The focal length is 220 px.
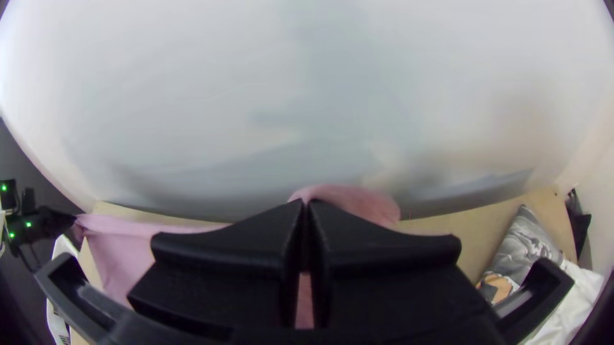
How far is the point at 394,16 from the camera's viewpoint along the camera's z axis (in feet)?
0.451

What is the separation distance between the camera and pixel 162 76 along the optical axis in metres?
0.182

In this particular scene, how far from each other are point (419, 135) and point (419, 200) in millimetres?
149

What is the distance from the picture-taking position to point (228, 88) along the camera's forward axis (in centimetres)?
19.4

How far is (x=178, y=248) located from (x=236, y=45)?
0.169 metres

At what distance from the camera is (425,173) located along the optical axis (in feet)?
0.895

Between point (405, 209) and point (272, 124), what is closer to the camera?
point (272, 124)

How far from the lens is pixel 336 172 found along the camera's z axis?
27.3cm

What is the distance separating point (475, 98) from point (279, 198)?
29.3 centimetres

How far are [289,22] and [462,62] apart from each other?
159mm

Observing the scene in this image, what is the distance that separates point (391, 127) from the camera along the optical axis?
22.0cm

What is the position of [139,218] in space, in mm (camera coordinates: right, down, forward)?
(-382, 163, 370)

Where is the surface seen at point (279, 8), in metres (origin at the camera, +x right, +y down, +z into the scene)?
(-0.021, -0.103, 0.140)

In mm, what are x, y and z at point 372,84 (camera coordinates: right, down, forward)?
(58, -55, 185)

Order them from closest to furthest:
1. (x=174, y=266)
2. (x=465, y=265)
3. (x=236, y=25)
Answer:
(x=174, y=266) → (x=236, y=25) → (x=465, y=265)

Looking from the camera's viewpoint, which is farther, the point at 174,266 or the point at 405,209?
the point at 405,209

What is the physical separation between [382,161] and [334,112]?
0.096 metres

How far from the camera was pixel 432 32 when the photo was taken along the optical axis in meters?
0.142

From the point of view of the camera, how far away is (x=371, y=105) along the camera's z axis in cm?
20.1

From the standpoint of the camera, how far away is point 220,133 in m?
0.236

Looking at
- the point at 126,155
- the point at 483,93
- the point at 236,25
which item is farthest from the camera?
the point at 126,155

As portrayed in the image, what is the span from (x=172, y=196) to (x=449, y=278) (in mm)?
431

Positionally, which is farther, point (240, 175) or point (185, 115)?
point (240, 175)
